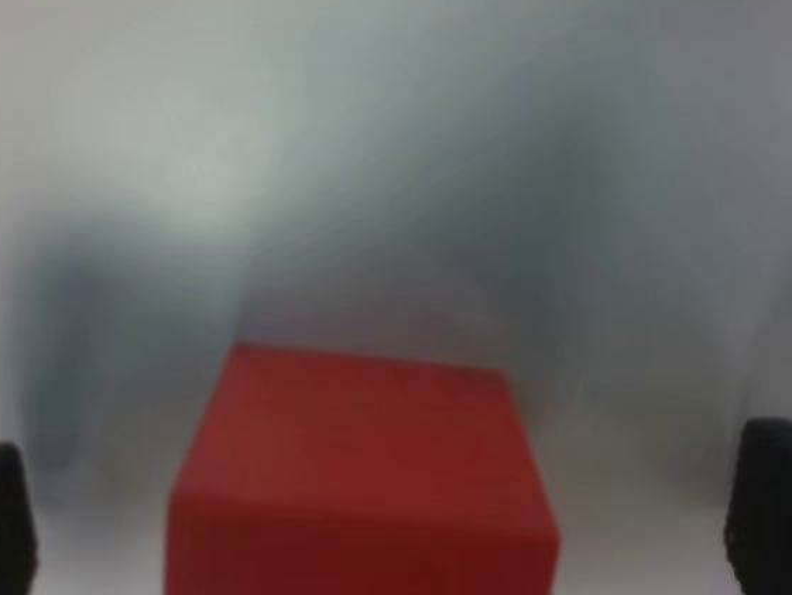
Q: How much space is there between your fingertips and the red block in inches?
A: 1.1
